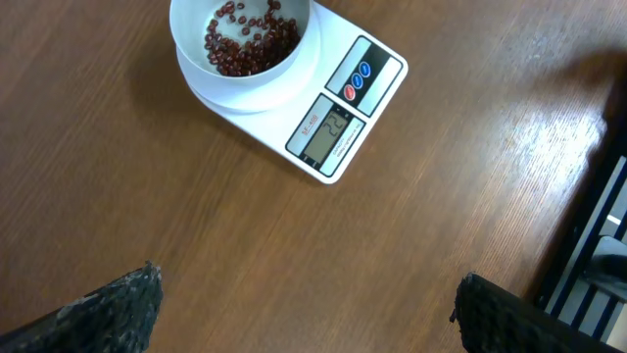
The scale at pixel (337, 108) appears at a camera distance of thirty-two centimetres.
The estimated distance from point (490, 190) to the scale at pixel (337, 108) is eighteen centimetres.
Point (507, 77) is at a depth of thirty-four centimetres.
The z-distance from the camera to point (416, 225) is thirty-two centimetres.
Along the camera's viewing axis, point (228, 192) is thirty-four centimetres out.
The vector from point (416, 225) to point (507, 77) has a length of nineteen centimetres.
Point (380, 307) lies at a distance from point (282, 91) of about twenty-three centimetres.
